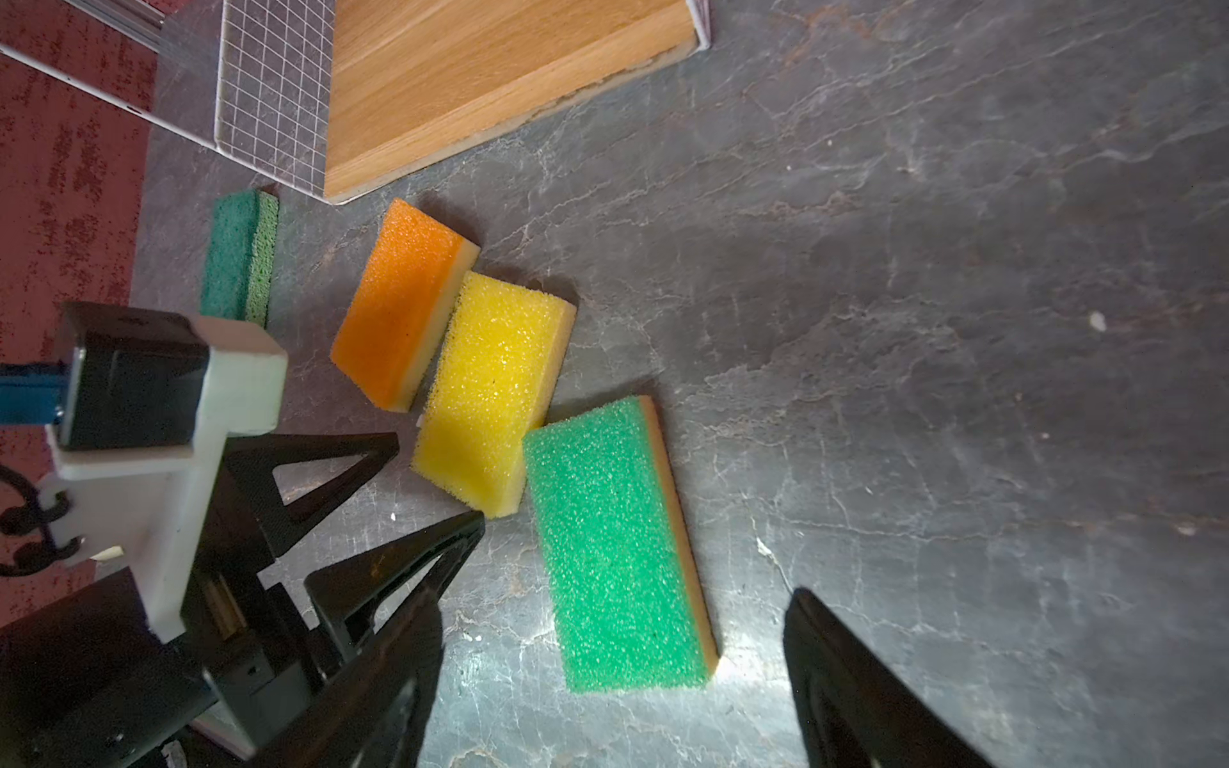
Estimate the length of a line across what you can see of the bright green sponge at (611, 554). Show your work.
Actual size ≈ 7.0 cm
Opposite edges: (547, 571), (687, 536)
Size in the image = √((687 - 547)² + (571 - 536)²) = 144 px
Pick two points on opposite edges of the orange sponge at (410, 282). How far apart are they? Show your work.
Actual size ≈ 11.4 cm
Opposite edges: (363, 392), (437, 221)
Size in the image = √((437 - 363)² + (392 - 221)²) = 186 px
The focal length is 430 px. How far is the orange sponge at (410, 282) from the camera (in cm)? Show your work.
Distance from the camera = focal length · actual size / size in the image = 430 · 11.4 / 186 = 26.4 cm
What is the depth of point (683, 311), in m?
0.213
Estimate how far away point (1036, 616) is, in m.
0.148
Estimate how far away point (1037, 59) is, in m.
0.161
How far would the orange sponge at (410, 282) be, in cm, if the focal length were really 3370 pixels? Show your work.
Distance from the camera = focal length · actual size / size in the image = 3370 · 11.4 / 186 = 206.5 cm
